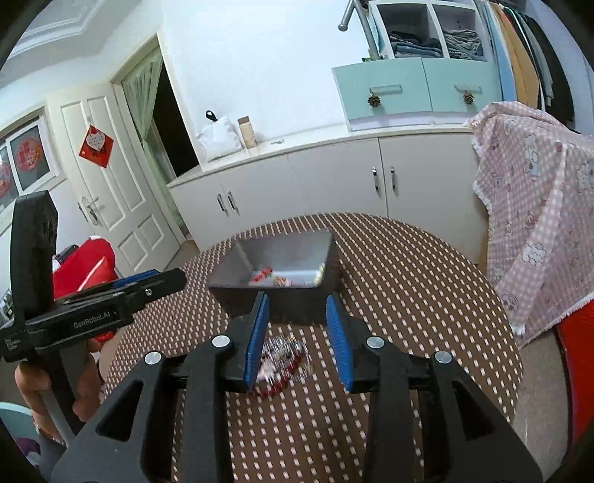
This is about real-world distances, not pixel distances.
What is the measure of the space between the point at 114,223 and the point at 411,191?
2.03 meters

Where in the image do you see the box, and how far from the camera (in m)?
(282, 297), 0.227 m

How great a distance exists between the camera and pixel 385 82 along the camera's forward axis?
2.220 ft

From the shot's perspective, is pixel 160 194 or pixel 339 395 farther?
pixel 160 194

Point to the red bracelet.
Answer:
(282, 362)

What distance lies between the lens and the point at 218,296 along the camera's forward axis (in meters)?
0.26

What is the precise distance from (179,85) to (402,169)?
61.66 inches

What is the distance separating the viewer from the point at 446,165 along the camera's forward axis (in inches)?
27.90

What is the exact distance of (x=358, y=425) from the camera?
142mm

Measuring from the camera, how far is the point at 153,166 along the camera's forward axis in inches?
75.52

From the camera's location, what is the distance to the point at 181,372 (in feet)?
0.20

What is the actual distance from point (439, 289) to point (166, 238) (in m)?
2.34

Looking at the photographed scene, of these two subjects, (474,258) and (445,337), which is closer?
(445,337)

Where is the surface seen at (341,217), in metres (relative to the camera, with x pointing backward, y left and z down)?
(-0.421, -0.086, -0.048)

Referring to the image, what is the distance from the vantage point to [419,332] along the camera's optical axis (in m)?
0.20

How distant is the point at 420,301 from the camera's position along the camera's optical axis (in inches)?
8.85

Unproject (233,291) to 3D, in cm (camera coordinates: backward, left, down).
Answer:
(-24.1, 6.7, 5.1)

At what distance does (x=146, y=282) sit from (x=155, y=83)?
2.17m
